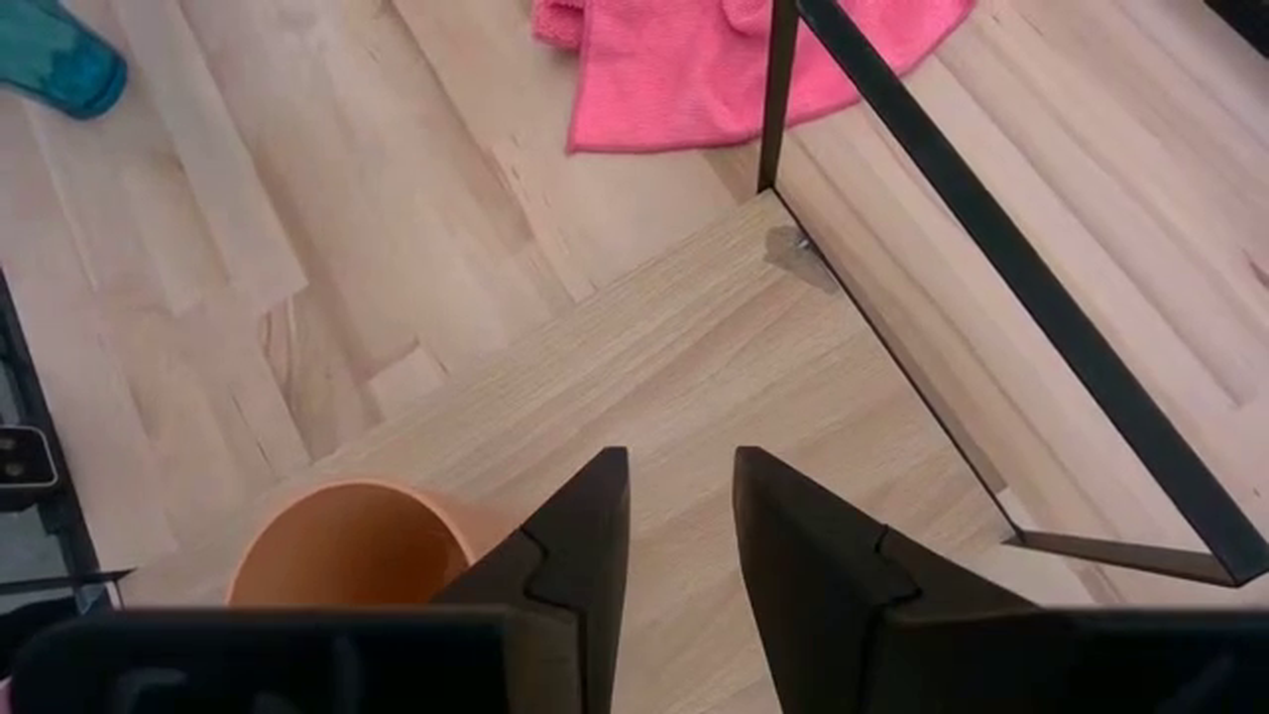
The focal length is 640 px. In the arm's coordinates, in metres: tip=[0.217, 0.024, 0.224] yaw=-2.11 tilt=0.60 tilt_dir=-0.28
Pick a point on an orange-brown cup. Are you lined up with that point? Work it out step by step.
Orange-brown cup: at (367, 544)
Where the gripper would land if lowered vertically: (726, 493)
Error right in the image ≈ -0.134 m
Error up in the image ≈ -0.022 m
Image right, in the arm's axes = (cos(yaw), sin(yaw)) = (cos(-2.11), sin(-2.11)) = (-0.513, -0.858)
Image up, in the arm's axes = (-sin(yaw), cos(yaw)) = (0.858, -0.513)
Move = error right · image right + error up · image up = -0.134 · (-0.513, -0.858) + (-0.022) · (0.858, -0.513) = (0.050, 0.126) m
Target = tip + move = (0.217, 0.024) + (0.050, 0.126) = (0.267, 0.150) m
Length of the move = √(0.050² + 0.126²) = 0.136 m
Lined up (within 0.02 m)? 0.136 ≥ 0.02, so no
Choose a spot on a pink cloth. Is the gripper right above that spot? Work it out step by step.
Pink cloth: at (671, 82)
Where the gripper would land if lowered vertically: (726, 493)
Error right in the image ≈ -0.026 m
Error up in the image ≈ 0.246 m
Image right, in the arm's axes = (cos(yaw), sin(yaw)) = (cos(-2.11), sin(-2.11)) = (-0.513, -0.858)
Image up, in the arm's axes = (-sin(yaw), cos(yaw)) = (0.858, -0.513)
Move = error right · image right + error up · image up = -0.026 · (-0.513, -0.858) + 0.246 · (0.858, -0.513) = (0.224, -0.104) m
Target = tip + move = (0.217, 0.024) + (0.224, -0.104) = (0.441, -0.080) m
Length of the move = √(0.224² + (-0.104)²) = 0.247 m
Lined up (within 0.02 m)? 0.247 ≥ 0.02, so no
